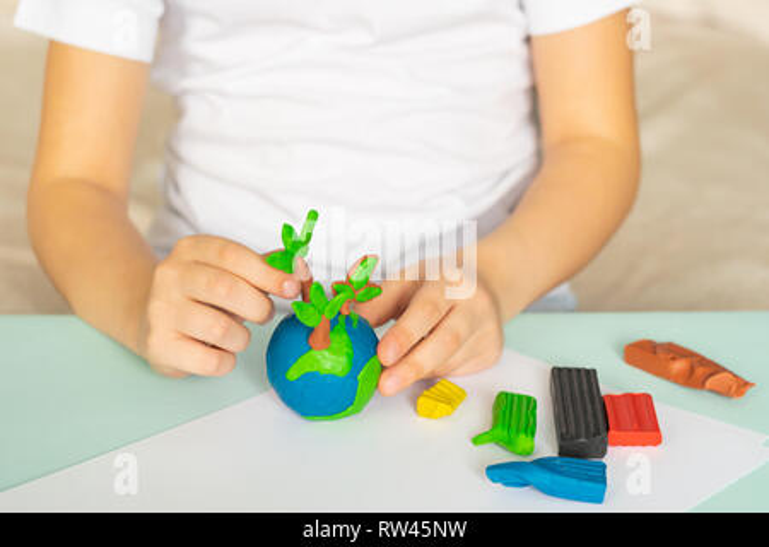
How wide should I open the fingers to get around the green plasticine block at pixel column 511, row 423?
It's about 0.8 in across.
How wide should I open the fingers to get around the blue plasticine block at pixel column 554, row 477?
It's about 0.6 in across.
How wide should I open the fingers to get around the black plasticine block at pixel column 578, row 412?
It's about 0.9 in across.
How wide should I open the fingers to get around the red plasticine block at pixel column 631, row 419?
It's about 1.1 in across.
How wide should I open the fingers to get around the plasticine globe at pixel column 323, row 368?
It's about 2.1 in across.
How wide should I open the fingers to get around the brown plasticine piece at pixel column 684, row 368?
It's about 0.7 in across.
